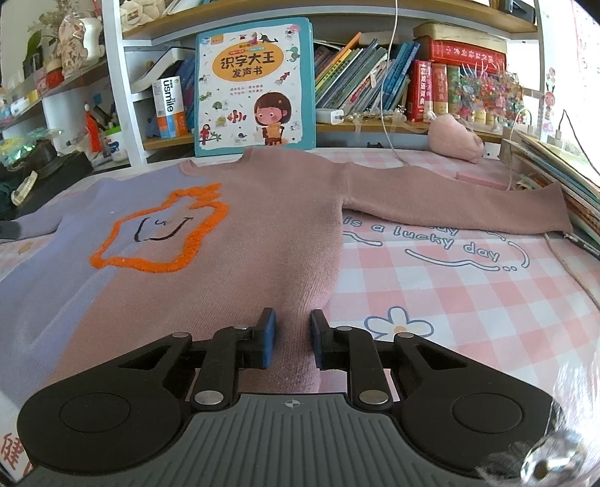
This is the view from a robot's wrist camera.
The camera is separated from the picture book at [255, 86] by 0.475 m.
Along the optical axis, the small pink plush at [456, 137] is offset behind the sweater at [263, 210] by 0.116 m.
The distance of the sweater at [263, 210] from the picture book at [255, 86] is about 0.333 m.
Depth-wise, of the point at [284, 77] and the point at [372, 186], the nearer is the point at [372, 186].
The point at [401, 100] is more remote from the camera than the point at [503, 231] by 0.279 m.
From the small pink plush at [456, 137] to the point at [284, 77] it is 0.336 m.
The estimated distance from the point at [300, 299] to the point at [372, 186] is 0.208 m.
